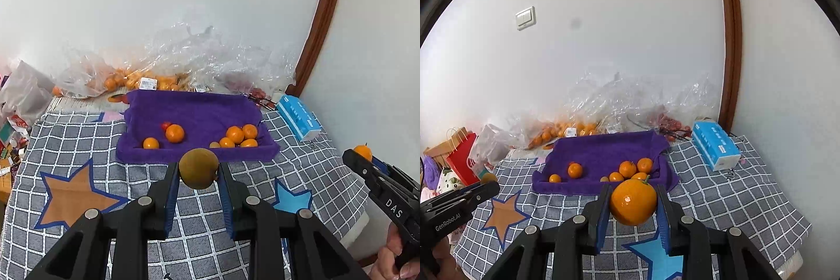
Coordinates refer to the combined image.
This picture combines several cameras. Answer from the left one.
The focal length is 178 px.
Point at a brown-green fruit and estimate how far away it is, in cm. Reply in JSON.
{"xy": [198, 169], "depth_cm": 10.9}
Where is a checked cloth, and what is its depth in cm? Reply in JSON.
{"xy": [62, 135], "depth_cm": 33.5}
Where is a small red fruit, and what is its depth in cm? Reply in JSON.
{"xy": [166, 125], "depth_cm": 40.3}
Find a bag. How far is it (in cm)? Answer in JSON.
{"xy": [131, 82], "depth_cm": 51.0}
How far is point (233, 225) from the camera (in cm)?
6.5
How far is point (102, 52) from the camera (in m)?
0.498
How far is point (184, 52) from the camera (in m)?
0.517
